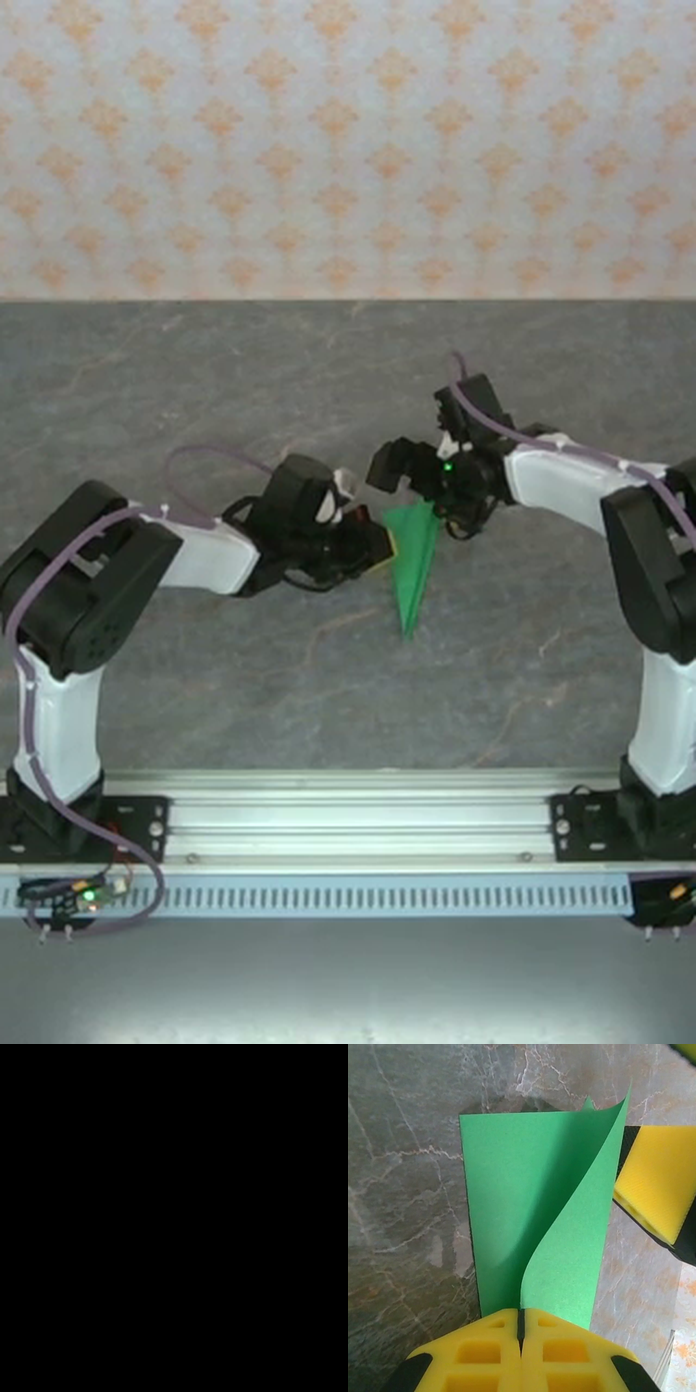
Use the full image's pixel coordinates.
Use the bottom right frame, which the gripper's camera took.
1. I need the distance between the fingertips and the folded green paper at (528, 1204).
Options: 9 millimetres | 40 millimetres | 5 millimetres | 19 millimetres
40 millimetres
